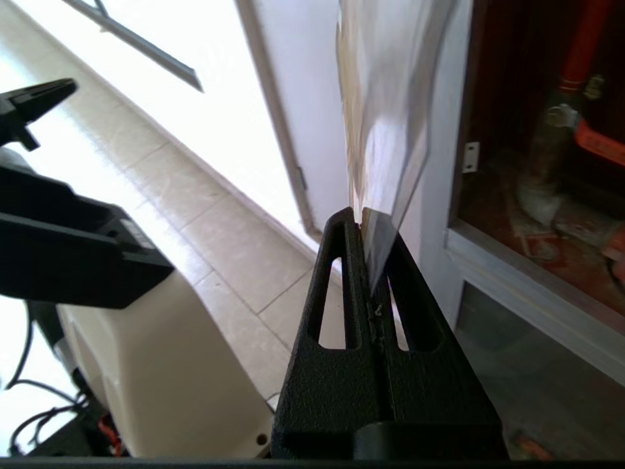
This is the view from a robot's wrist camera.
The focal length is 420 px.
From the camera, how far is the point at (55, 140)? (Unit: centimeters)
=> 224 centimeters
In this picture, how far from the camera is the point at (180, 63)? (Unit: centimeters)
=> 139 centimeters
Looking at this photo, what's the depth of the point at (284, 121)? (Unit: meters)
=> 1.12 meters
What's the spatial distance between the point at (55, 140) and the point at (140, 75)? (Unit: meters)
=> 0.79 meters
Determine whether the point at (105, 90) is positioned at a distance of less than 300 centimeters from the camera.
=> yep
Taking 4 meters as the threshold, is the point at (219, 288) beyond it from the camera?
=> nope
